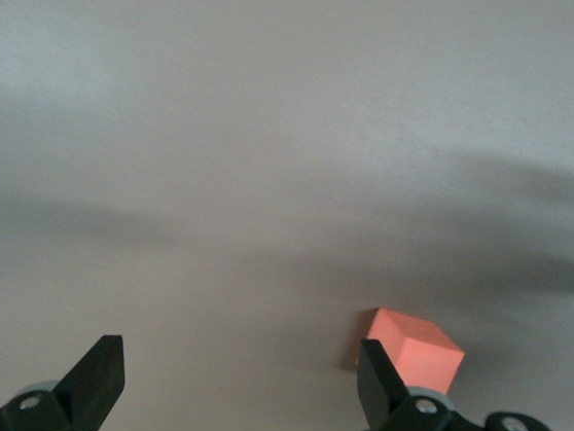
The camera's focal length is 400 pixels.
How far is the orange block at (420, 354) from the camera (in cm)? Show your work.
Physical span ≈ 8.2 cm
Edges: (368, 335), (457, 368)
Span in pixels = √((457 - 368)² + (368 - 335)²) = 95 px
Distance = focal length · physical span / span in pixels = 400 · 8.2 / 95 = 34.5 cm
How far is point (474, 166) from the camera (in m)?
0.369
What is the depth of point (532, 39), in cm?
35.0
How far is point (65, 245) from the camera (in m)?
0.355
